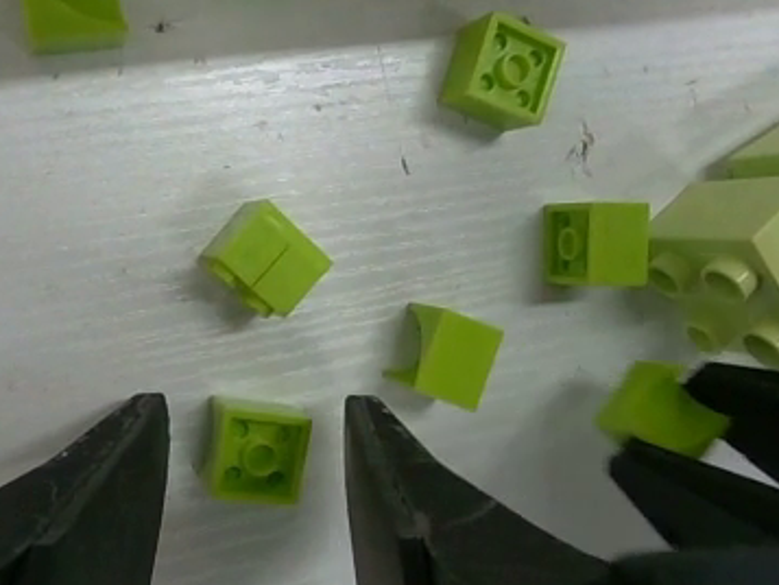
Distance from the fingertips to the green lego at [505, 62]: 8 centimeters.
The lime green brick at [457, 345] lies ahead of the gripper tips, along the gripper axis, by 1 centimeter.
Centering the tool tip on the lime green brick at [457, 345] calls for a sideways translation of 3 centimeters right.
